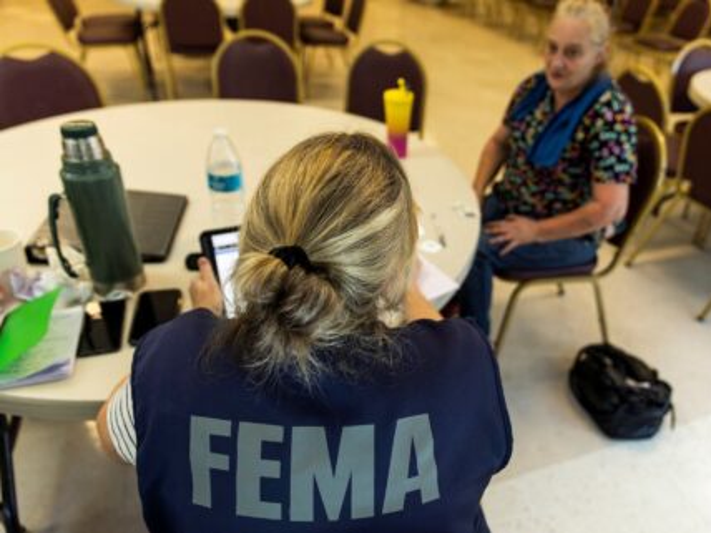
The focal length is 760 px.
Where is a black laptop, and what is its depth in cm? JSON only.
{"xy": [145, 226], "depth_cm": 160.9}
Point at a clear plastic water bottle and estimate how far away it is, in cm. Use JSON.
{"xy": [225, 181], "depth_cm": 167.6}
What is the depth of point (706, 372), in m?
2.392
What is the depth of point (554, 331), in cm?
252.4
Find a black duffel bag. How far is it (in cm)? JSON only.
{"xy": [620, 392], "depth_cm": 208.3}
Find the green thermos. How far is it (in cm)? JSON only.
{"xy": [97, 211], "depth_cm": 131.6}
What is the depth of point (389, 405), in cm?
102.2
